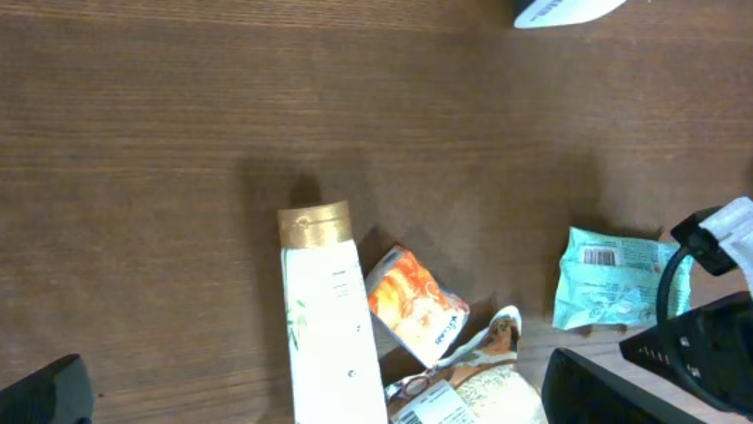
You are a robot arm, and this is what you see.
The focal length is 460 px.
### Which way, up or down in the image, would the gold cap at (314, 226) have to slide to end up at the small orange packet at (424, 314)?
Down

### which way from the small orange packet at (424, 314) are the jaws in the image, right or left?
Left

### Would the fingertips stop short of being level with the small orange packet at (424, 314) if the gripper moved 14 inches the way it points?
No

